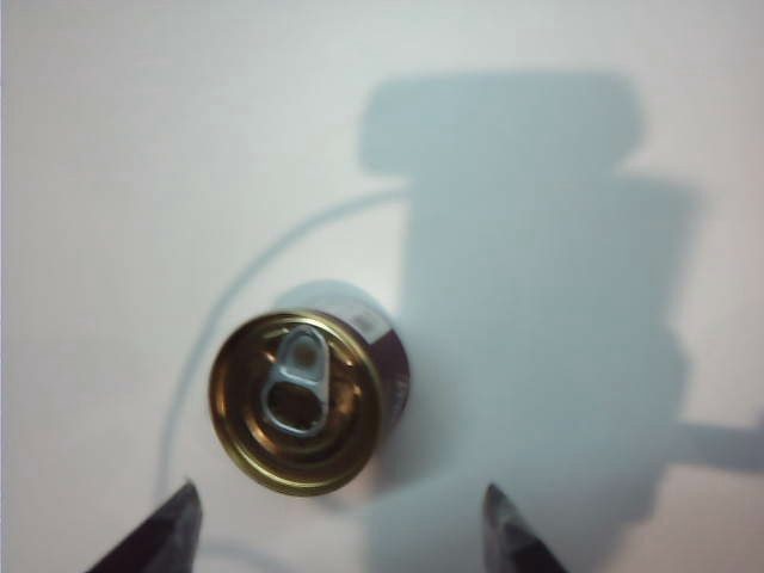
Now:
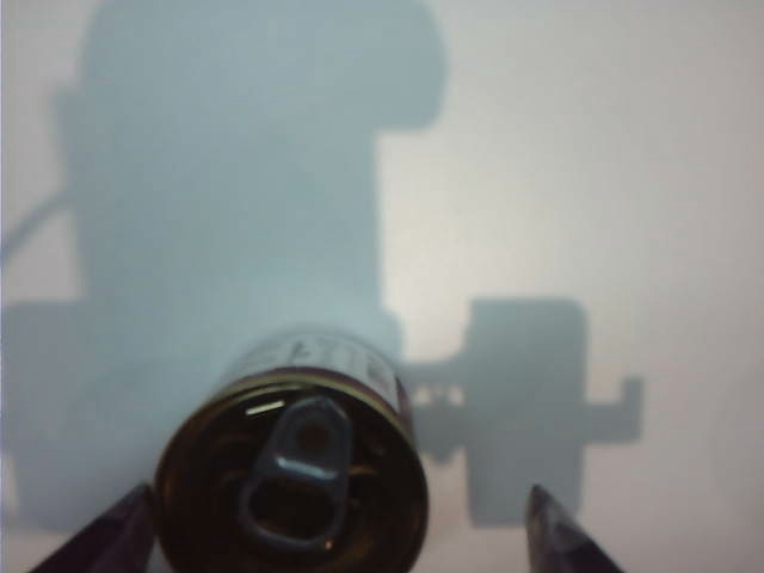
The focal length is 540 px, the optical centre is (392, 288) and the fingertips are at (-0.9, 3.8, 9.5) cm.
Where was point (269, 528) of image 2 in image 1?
[280, 419]
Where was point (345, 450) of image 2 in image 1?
[324, 367]
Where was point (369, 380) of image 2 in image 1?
[354, 323]
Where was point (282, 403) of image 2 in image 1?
[285, 330]
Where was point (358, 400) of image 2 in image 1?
[332, 331]
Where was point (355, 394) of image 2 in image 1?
[332, 328]
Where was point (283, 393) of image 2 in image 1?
[286, 323]
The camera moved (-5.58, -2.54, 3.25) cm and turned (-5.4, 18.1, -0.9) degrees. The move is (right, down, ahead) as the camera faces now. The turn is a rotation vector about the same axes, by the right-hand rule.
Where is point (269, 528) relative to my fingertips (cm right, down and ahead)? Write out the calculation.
Same point in image 1: (280, 419)
Lens distortion: small
Without the rotation = (280, 419) rotated by (5.4, -18.1, 0.9) degrees = (85, 375)
Disparity in x = 85 − 269 = -184 px
Pixels from centre = 85 − 392 = -307 px
Depth = (focal length × move right − pixels from centre × move ahead) ÷ disparity = (540 × (-5.58) − (-307) × 3.25) ÷ (-184) = (-3013.2 − (-997.75)) ÷ (-184) = -2015.45 ÷ (-184) = 11.0 cm
Right of the camera = (x − centre x) × depth ÷ focal length = (269 − 392) × 11.0 ÷ 540 = -2.5 cm
Down from the camera = (y − centre y) × depth ÷ focal length = (528 − 288) × 11.0 ÷ 540 = 4.9 cm
From the fingertips = (right, down, depth) − fingertips = (-2.5, 4.9, 11.0) − (-0.9, 3.8, 9.5) = (-1.6, 1.1, 1.5) cm
Between the fingers? maybe
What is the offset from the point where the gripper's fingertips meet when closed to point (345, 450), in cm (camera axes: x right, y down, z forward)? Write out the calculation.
Same point in image 1: (324, 367)
Lens distortion: small
Without the rotation = (324, 367) rotated by (5.4, -18.1, 0.9) degrees = (138, 318)
Disparity in x = 138 − 345 = -207 px
Pixels from centre = 138 − 392 = -254 px
Depth = (focal length × move right − pixels from centre × move ahead) ÷ disparity = (540 × (-5.58) − (-254) × 3.25) ÷ (-207) = (-3013.2 − (-825.5)) ÷ (-207) = -2187.7 ÷ (-207) = 10.6 cm
Right of the camera = (x − centre x) × depth ÷ focal length = (345 − 392) × 10.6 ÷ 540 = -0.9 cm
Down from the camera = (y − centre y) × depth ÷ focal length = (450 − 288) × 10.6 ÷ 540 = 3.2 cm
From the fingertips = (right, down, depth) − fingertips = (-0.9, 3.2, 10.6) − (-0.9, 3.8, 9.5) = (0.0, -0.6, 1.1) cm
Between the fingers? maybe
